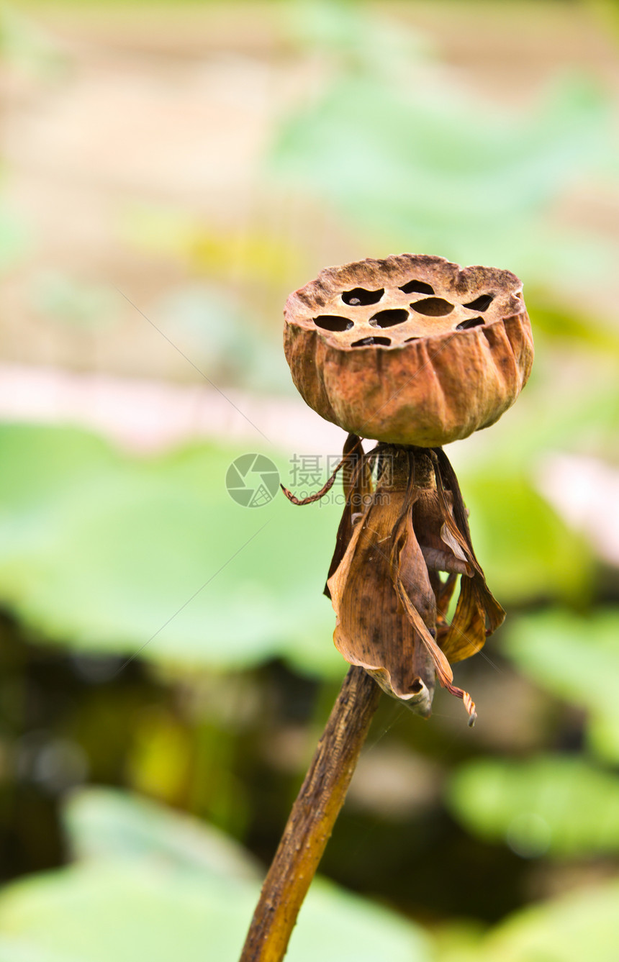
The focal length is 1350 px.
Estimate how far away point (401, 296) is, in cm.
40.5
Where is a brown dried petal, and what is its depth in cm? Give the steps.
Pixel: (382, 608)
Edges: (367, 510), (411, 706)
Apparent span = sqrt((411 - 367)**2 + (706 - 510)**2) = 201 px
Actual span ~ 5.8 cm
Distance = focal length * actual span / apparent span = 1350 * 5.8 / 201 = 39.0 cm
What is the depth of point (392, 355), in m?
0.355
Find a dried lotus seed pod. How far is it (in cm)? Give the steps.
Pixel: (409, 346)
Edges: (284, 345), (532, 350)
Apparent span = sqrt((532 - 284)**2 + (350 - 345)**2) = 248 px
Actual span ~ 6.8 cm
Distance = focal length * actual span / apparent span = 1350 * 6.8 / 248 = 37.0 cm
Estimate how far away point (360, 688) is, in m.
0.384
